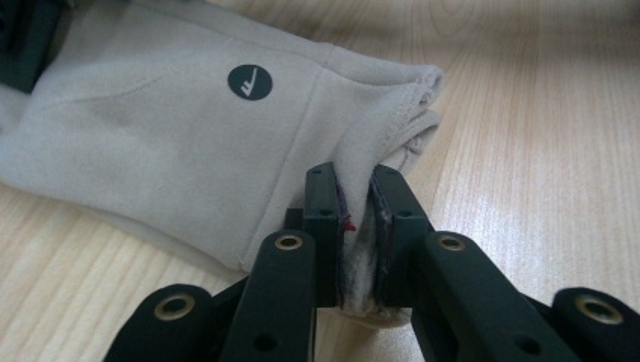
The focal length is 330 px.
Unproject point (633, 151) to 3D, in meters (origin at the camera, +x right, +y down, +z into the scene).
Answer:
(0.127, -0.012, 0.132)

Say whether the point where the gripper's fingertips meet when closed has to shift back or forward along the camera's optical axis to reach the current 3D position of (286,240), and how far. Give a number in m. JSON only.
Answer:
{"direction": "back", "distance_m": 0.041}

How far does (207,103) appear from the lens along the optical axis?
13.3 centimetres

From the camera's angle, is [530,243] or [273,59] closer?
[530,243]

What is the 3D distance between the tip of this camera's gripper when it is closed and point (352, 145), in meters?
0.020

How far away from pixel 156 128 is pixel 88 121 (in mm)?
28

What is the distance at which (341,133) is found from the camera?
0.125 metres

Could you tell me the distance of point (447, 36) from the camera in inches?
6.72

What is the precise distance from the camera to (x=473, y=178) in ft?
0.425

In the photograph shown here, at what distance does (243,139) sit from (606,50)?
18.1 centimetres

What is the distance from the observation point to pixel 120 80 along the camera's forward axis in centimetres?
13.5

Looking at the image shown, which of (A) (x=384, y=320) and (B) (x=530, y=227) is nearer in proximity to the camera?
(A) (x=384, y=320)

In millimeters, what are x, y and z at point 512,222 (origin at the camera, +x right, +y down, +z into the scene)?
(71, 15, 120)

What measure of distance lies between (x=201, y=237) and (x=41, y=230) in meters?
0.076

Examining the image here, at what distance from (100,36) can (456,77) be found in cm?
16.7

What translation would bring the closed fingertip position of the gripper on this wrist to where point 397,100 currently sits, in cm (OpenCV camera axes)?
(2.1, -3.9, 1.6)

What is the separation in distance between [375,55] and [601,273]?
13.0 cm

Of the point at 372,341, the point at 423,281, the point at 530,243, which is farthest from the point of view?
the point at 530,243

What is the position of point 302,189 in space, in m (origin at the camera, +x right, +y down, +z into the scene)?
(-0.006, 0.003, 0.110)

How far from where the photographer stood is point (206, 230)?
10.3cm

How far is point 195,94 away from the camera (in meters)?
0.135

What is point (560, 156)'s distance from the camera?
133 millimetres

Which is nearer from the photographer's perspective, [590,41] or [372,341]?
[372,341]

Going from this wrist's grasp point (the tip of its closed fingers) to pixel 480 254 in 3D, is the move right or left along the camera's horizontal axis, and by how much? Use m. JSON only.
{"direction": "right", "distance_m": 0.024}

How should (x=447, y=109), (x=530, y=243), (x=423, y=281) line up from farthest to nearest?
(x=447, y=109)
(x=530, y=243)
(x=423, y=281)

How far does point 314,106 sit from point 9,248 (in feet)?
0.422

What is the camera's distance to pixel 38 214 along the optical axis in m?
0.125
